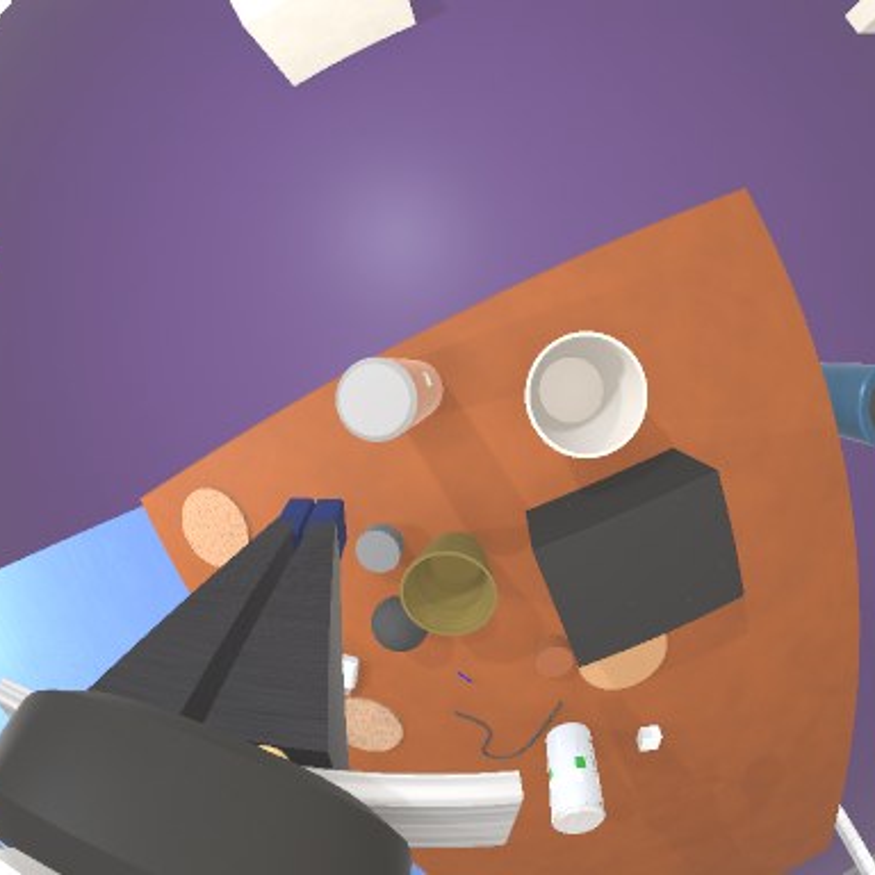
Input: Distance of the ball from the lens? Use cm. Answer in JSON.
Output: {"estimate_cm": 38.6}
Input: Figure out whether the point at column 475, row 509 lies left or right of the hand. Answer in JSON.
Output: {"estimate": "right"}
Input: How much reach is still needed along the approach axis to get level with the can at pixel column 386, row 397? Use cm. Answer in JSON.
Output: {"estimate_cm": 13.3}
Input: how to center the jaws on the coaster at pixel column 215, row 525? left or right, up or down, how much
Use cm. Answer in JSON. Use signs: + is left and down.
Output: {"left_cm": 20.2, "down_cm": 16.8}
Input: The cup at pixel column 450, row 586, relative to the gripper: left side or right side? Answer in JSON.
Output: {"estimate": "right"}
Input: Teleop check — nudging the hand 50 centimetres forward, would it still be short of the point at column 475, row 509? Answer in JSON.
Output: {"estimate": false}
